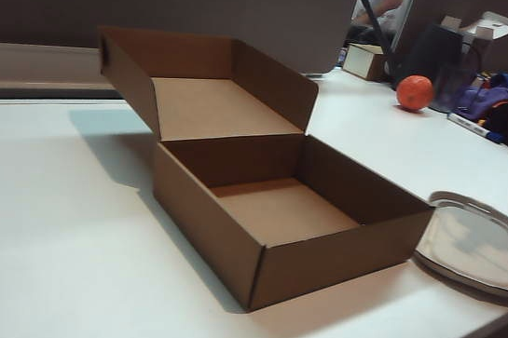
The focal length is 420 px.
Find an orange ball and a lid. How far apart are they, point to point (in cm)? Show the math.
Orange ball: at (415, 91), depth ≈ 94.2 cm
Lid: at (475, 243), depth ≈ 48.1 cm
Difference across the image ≈ 32.9 cm
Depth difference = 94.2 - 48.1 = 46.1 cm
Distance = √(difference across the image² + depth difference²) = √(32.9² + 46.1²) = 56.6 cm
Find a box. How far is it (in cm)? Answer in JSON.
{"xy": [289, 211], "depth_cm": 46.9}
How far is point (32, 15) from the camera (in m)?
0.642
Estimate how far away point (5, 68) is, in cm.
64.1
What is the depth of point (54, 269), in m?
0.331
